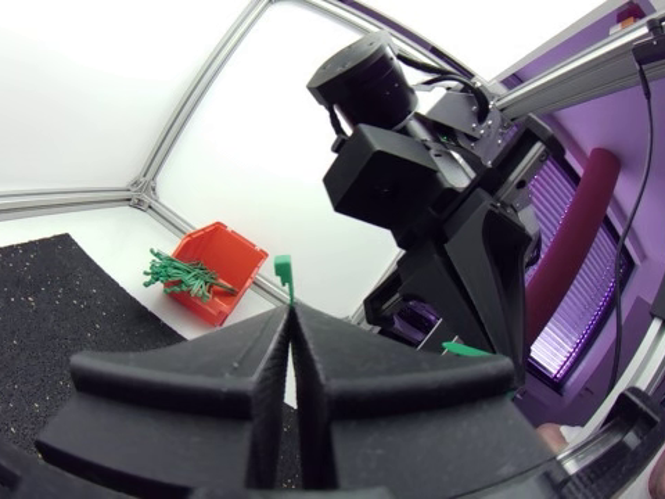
Which of pixel x=496, y=83 and pixel x=290, y=86 is at the greater distance from the camera?
pixel x=290, y=86
how far is it pixel x=263, y=277 to pixel x=363, y=76
70.3 centimeters
Does pixel x=263, y=277 or pixel x=147, y=68 sit farther from the camera?
pixel x=263, y=277
